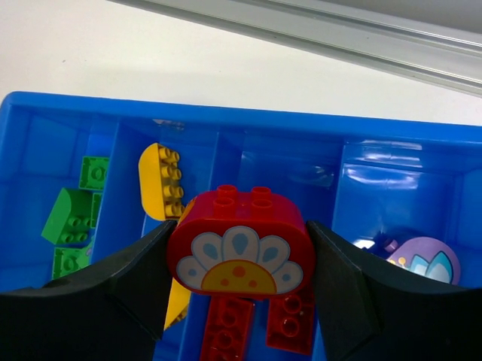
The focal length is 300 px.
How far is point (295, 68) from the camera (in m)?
0.258
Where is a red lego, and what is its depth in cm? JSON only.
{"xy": [238, 244], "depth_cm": 11.7}
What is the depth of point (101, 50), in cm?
31.3
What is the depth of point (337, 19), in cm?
26.7
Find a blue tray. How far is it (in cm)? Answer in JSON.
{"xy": [367, 177], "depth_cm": 22.7}
